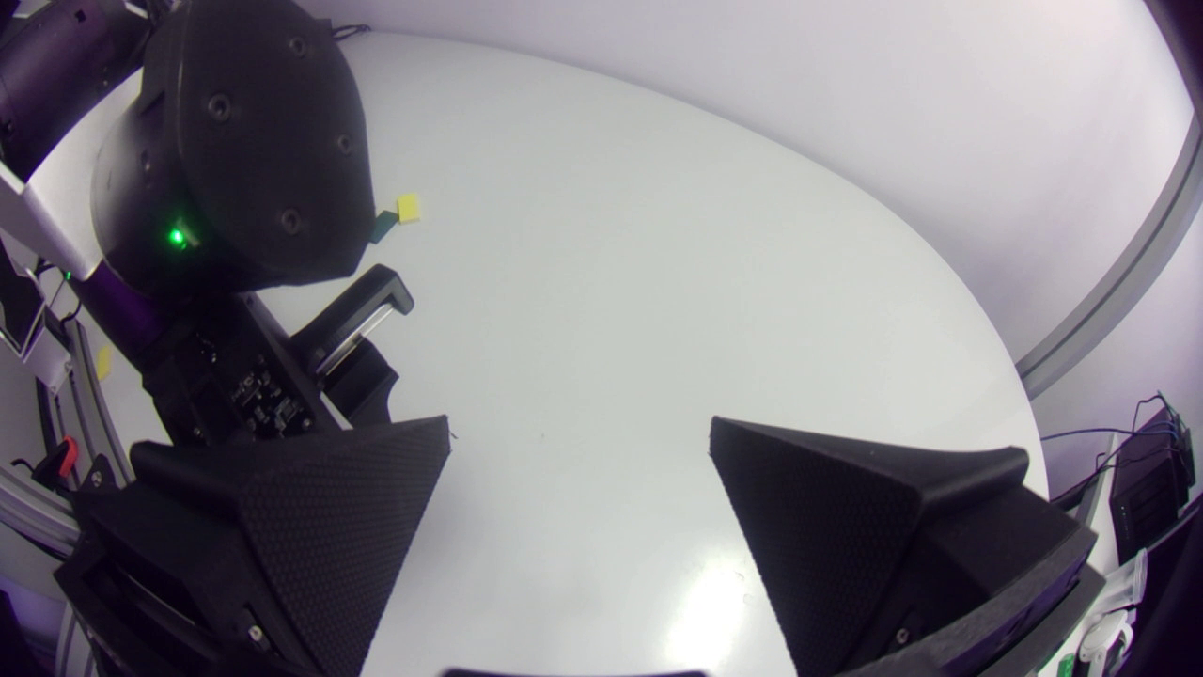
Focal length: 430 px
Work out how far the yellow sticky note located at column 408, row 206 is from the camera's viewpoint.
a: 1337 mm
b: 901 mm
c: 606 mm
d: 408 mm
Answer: d
